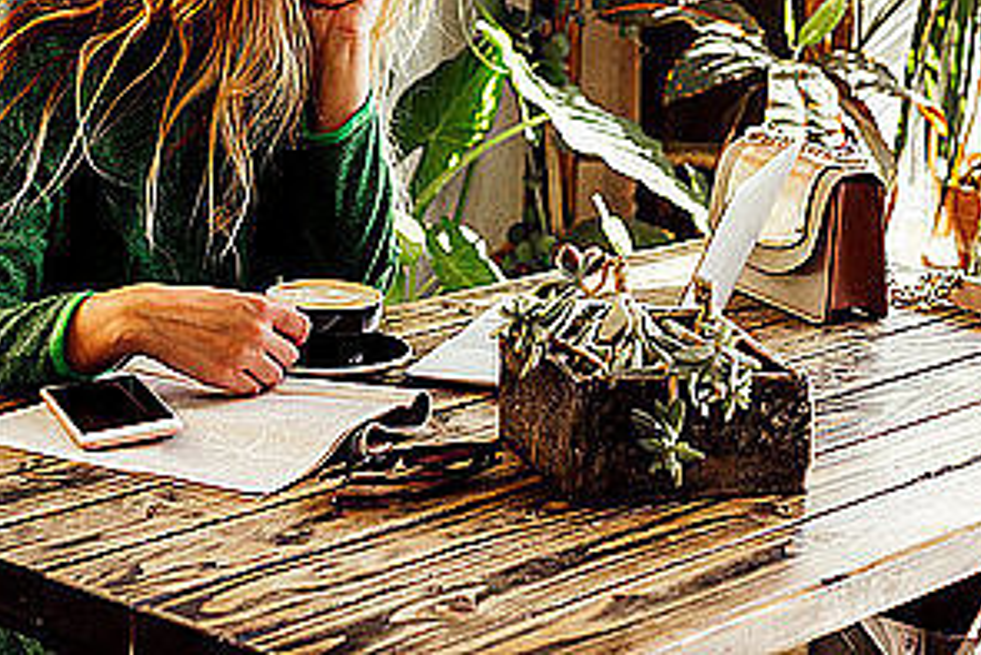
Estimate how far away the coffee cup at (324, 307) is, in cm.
227.0
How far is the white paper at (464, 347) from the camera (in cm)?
232.4
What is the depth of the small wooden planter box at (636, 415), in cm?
196.5
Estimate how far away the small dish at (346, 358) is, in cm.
225.5
